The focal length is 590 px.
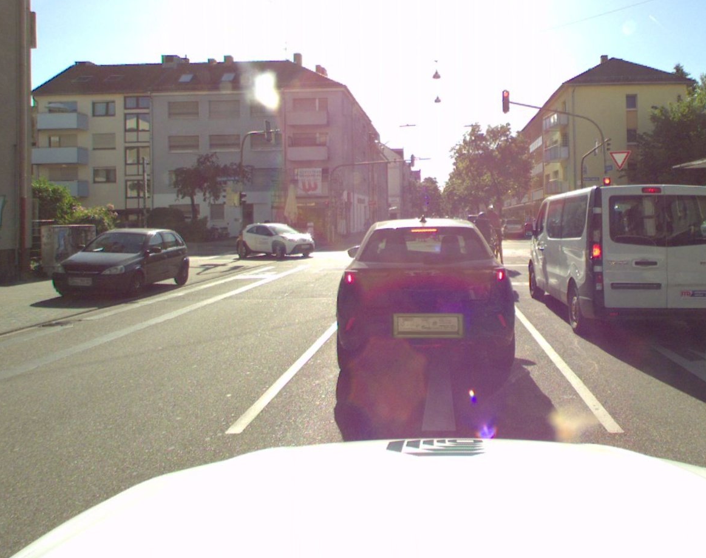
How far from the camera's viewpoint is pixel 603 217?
6860mm

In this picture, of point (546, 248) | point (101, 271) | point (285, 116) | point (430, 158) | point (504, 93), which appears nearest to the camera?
point (546, 248)

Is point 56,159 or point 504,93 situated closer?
point 504,93

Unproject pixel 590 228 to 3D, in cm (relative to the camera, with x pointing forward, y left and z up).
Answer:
(695, -296, 61)

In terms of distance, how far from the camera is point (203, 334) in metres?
8.64

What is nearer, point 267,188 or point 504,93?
point 504,93

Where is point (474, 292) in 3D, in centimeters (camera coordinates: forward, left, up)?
(550, -117, -12)

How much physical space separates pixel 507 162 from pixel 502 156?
1.07 m

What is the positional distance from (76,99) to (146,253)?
4366 cm

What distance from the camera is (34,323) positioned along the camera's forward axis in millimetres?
10361

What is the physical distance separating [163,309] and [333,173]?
37.6 m

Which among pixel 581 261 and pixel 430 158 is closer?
pixel 581 261

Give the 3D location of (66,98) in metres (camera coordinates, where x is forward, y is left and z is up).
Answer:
(50.99, 23.40, 14.99)

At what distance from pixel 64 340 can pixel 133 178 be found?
45.3 metres

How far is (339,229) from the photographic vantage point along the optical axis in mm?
48441

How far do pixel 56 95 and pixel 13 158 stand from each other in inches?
1575

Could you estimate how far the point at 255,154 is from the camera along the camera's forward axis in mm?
48968

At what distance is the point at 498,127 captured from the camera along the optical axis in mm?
55172

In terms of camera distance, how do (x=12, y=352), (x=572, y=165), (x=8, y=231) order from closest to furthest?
(x=12, y=352)
(x=8, y=231)
(x=572, y=165)

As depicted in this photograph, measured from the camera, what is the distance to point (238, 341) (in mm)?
7997

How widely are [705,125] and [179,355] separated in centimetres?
4155

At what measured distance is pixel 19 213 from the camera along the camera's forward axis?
16518 mm

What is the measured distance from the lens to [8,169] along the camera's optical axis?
52.6ft
